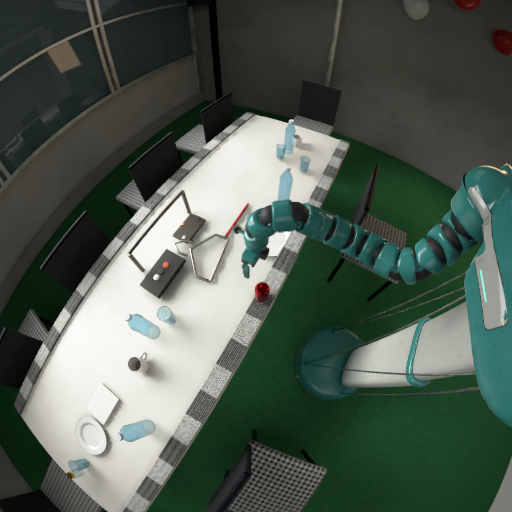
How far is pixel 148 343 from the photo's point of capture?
99.1 centimetres

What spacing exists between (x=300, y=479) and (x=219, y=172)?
1.951 m

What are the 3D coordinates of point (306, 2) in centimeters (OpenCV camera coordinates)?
(61.6, -309.3, 166.6)

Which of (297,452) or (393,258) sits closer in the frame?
(393,258)

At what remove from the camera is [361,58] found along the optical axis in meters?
2.035

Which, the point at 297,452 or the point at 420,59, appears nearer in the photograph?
the point at 297,452

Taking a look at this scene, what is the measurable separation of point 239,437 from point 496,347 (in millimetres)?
1698

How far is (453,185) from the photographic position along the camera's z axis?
2.640m

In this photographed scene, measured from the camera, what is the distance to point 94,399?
814mm

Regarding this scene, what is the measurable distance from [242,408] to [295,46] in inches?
158.48

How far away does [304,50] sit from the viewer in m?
2.286

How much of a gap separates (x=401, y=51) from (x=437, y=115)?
3.096 ft

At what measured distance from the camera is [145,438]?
2.506 feet

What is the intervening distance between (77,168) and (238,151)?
221.1 cm

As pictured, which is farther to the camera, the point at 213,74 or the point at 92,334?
the point at 213,74

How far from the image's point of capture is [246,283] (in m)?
1.151

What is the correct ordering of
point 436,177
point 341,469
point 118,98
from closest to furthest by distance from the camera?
point 341,469
point 118,98
point 436,177

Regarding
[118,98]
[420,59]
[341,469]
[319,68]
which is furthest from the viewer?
[319,68]

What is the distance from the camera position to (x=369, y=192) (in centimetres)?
120.2

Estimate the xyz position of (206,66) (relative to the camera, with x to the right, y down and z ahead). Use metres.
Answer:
(-0.833, -3.188, 3.062)

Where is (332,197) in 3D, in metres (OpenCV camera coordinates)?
(0.833, -0.637, 2.452)

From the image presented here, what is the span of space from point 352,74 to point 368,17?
859 mm

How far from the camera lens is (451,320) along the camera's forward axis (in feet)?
1.900
